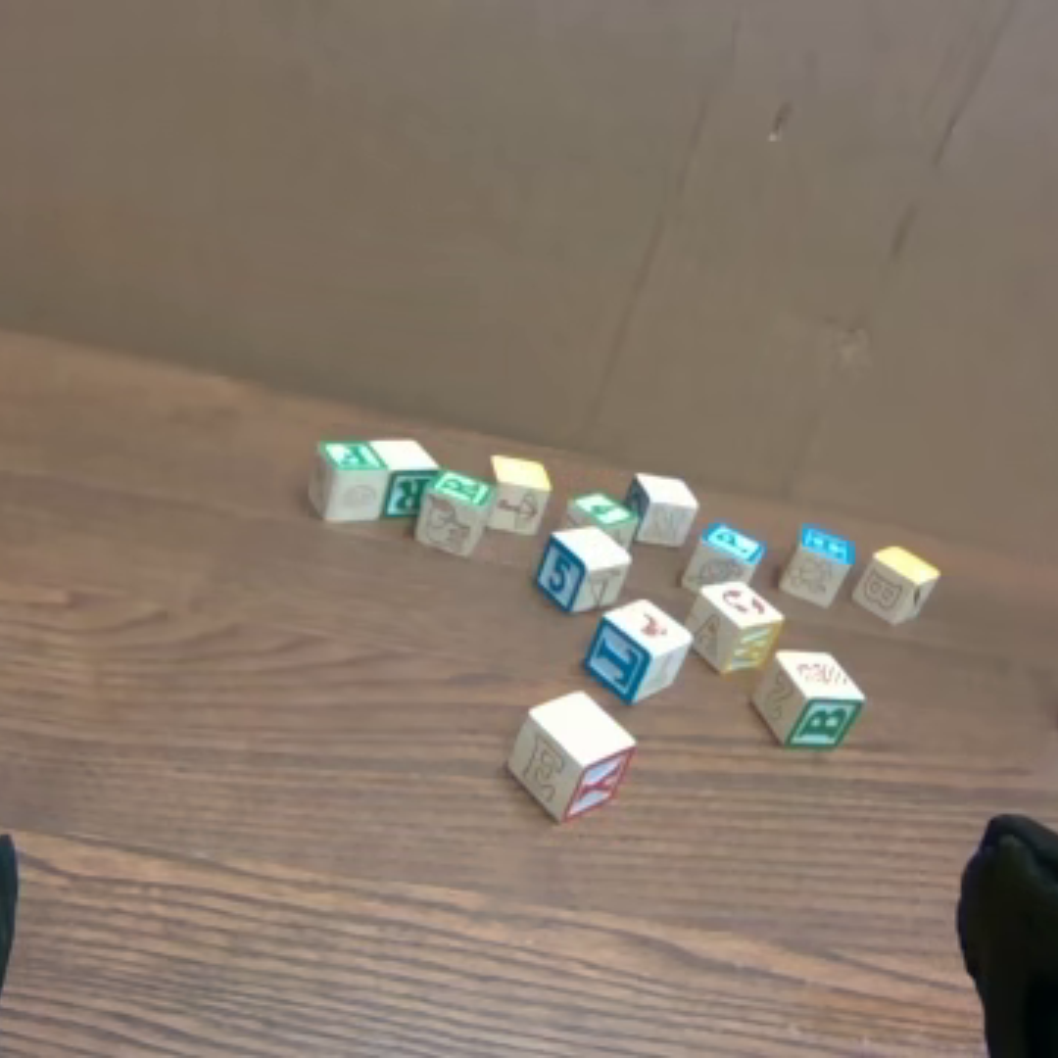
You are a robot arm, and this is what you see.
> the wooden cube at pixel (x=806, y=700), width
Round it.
Edge to edge, the wooden cube at pixel (x=806, y=700) spans 4 centimetres.
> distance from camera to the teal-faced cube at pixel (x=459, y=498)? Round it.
From the look of it, the teal-faced cube at pixel (x=459, y=498) is 48 centimetres from the camera.
